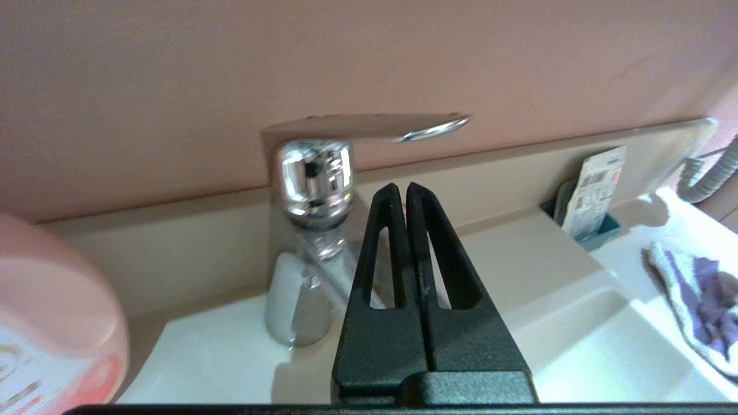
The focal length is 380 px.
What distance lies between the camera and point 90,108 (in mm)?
174

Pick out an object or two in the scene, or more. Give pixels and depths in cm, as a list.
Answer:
- chrome lever faucet (314, 173): 15.9 cm

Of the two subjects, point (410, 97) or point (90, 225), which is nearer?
point (90, 225)

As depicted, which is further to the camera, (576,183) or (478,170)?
(576,183)

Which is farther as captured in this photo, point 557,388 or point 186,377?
point 557,388

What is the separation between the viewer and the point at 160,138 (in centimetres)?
19.8

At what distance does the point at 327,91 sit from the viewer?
0.738 ft

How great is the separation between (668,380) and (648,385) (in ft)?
0.052

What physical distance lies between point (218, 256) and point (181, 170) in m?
0.068

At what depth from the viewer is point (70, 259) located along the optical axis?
0.167 m

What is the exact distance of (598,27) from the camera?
29.2 cm

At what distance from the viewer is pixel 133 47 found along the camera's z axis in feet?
0.543

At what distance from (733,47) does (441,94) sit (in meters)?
0.390

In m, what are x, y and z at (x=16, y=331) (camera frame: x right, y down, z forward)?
(-0.136, 0.045, 0.143)

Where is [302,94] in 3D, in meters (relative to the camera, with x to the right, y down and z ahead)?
(-0.039, -0.071, 0.219)

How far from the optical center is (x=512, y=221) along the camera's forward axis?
394 millimetres

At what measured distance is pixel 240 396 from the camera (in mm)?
238

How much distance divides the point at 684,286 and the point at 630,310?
160 millimetres
